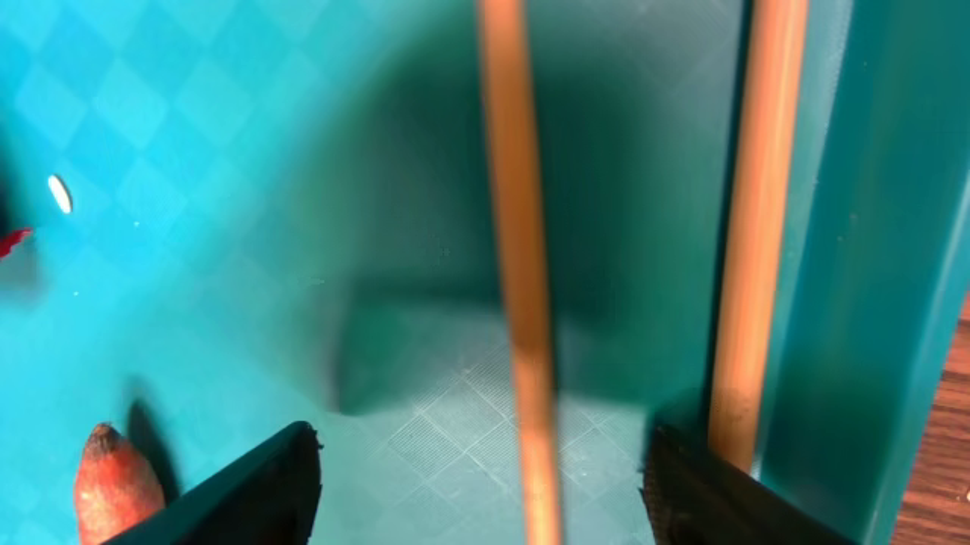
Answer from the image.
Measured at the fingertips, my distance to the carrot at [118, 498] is 8.1cm.
